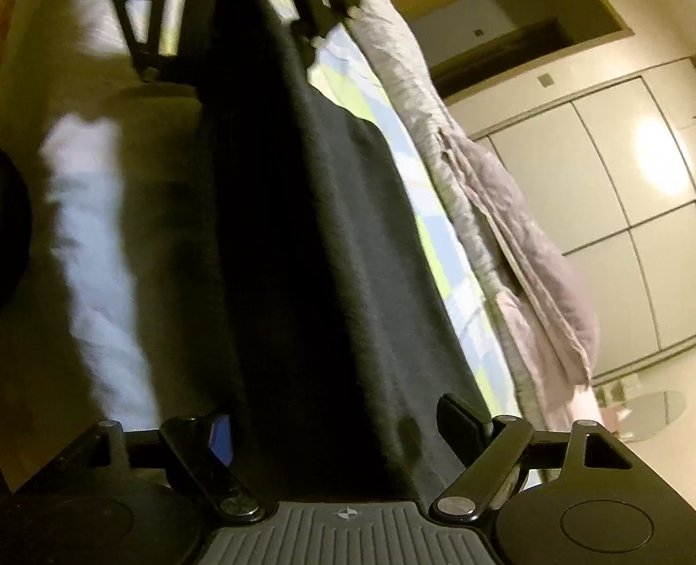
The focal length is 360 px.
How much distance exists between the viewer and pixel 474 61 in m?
2.583

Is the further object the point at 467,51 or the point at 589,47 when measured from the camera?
the point at 467,51

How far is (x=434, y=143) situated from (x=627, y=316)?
1965mm

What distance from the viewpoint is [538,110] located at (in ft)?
6.660

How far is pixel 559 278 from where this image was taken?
78.1 cm

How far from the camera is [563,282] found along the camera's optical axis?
779 millimetres

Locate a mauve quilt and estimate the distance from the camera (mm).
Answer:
(521, 246), 824 mm

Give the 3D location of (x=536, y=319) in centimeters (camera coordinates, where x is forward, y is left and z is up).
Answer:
(79.8, -45.2, -8.1)

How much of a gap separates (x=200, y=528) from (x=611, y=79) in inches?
110.16

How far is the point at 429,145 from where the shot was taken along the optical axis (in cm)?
83.3

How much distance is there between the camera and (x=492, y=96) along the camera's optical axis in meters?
2.165

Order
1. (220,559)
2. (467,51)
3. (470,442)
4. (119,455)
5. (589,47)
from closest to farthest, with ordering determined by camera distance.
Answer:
(220,559) < (119,455) < (470,442) < (589,47) < (467,51)

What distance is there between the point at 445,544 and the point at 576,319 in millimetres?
906

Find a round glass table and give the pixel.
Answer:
[655,409]

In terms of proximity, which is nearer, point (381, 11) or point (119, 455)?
point (119, 455)

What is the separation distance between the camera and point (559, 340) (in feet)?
2.549

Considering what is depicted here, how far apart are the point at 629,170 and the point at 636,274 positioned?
2.216 feet

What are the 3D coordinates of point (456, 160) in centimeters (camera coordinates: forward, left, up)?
(83.2, -26.2, 29.8)

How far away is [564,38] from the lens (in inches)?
85.73
